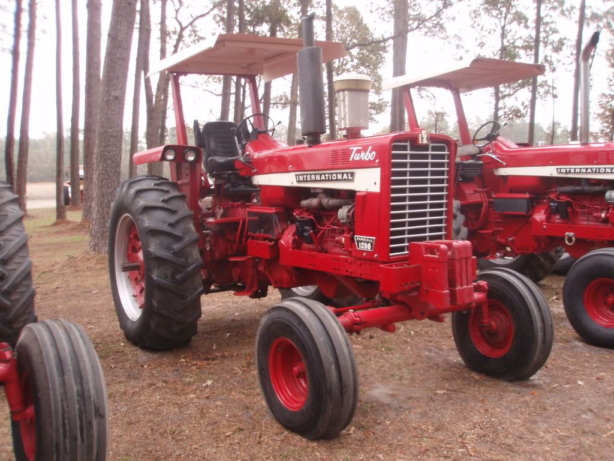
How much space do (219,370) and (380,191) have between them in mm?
1792

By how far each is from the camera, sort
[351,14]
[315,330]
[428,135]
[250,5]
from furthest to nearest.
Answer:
[351,14] → [250,5] → [428,135] → [315,330]

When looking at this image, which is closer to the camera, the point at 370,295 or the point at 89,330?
the point at 370,295

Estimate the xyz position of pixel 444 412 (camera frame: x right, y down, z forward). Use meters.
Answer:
(0.82, 1.09, 3.38)

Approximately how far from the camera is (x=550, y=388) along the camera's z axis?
149 inches

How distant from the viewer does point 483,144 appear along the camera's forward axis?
6.65 m

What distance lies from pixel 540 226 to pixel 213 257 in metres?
3.42

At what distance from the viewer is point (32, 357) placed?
2.20 meters

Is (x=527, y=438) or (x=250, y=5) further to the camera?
(x=250, y=5)

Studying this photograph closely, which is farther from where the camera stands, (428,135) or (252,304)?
(252,304)

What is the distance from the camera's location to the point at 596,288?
4.86 m

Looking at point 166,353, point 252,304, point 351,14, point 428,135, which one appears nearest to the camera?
point 428,135

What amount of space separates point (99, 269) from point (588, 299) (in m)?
6.59

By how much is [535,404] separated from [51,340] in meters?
2.80

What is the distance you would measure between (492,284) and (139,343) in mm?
2760

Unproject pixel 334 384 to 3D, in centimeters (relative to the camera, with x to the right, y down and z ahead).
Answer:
(14, 79, 291)

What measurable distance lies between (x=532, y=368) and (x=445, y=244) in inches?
43.5

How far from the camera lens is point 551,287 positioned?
7.05 metres

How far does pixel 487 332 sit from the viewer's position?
13.1ft

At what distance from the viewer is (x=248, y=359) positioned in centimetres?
436

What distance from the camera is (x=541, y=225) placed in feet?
19.4

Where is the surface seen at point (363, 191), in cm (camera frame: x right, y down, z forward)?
(36, -25, 361)

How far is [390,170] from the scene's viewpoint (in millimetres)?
3461
